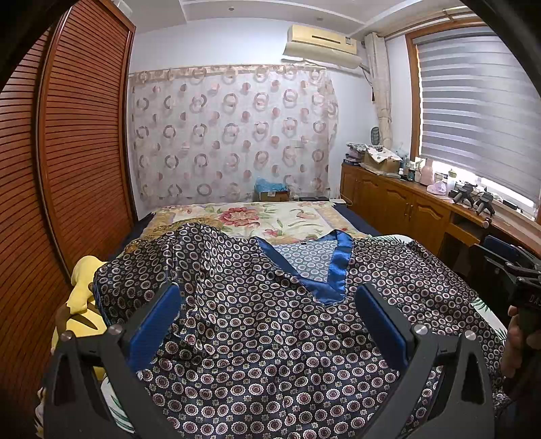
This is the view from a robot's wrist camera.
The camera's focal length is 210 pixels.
Input: Estimate, in the real 3D scene, the distance from the spot at pixel 215,54 to the spot at pixel 241,222.
Output: About 1.85 meters
Input: What distance separates the spot at pixel 180,332 from the camera?
Output: About 0.20 meters
Input: Estimate how far from the lens the spot at pixel 241,164 is.
Output: About 2.14 meters
